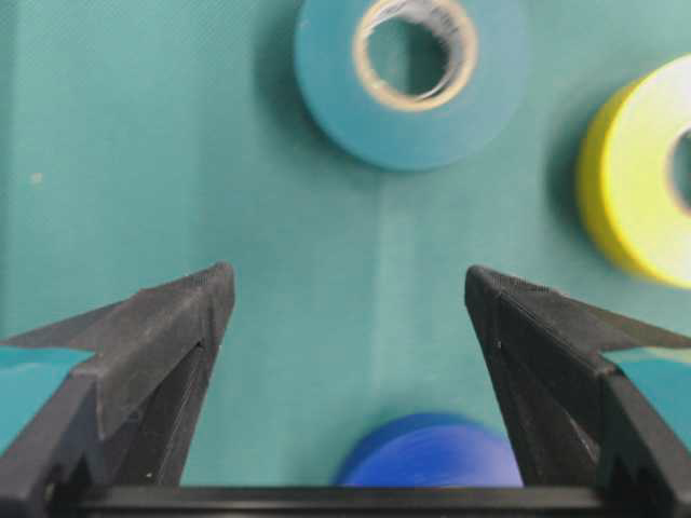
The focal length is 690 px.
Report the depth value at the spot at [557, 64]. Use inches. Roughly 9.3 in from the viewpoint.
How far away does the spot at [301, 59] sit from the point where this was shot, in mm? Roughly 207 mm.
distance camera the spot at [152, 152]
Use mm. Depth: 219 mm.
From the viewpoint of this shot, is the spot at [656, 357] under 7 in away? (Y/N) Y
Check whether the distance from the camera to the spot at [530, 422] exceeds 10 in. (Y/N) N
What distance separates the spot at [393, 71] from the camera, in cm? That's 22.8 cm.
